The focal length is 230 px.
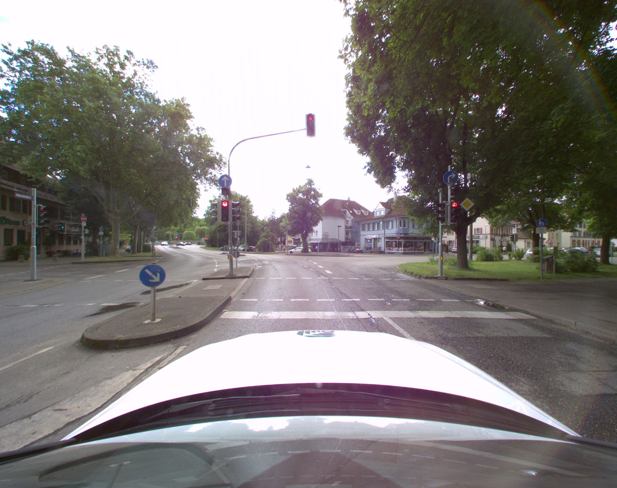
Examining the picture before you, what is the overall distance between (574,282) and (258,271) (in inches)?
589

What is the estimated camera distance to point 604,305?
5.82m

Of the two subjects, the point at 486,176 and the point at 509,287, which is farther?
the point at 486,176

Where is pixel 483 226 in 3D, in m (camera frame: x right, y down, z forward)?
(37.63, -3.38, 50.80)

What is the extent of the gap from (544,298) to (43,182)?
1736 inches

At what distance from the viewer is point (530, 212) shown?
2316 cm

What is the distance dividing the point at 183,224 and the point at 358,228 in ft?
140

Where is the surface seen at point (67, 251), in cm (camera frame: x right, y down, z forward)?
(-2952, 107, 2783)

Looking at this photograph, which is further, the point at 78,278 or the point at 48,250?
the point at 48,250

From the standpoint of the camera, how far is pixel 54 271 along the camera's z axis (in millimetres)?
14955

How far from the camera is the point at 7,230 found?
2131cm

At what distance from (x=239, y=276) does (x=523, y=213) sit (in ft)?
92.3

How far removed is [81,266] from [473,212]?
2706 cm

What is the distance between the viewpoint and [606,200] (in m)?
16.6

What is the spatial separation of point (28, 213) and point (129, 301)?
2968 centimetres

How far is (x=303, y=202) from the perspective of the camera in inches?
1319

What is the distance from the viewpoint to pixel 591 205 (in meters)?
14.8

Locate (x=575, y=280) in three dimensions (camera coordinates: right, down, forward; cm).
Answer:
(1237, 176, 1085)

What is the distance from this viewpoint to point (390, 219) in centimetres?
4601

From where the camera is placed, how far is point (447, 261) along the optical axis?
1925 cm

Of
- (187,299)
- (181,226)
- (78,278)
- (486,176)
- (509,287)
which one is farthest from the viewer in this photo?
(181,226)

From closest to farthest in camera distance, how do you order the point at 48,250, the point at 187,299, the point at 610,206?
the point at 187,299, the point at 610,206, the point at 48,250

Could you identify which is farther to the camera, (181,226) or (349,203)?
(349,203)
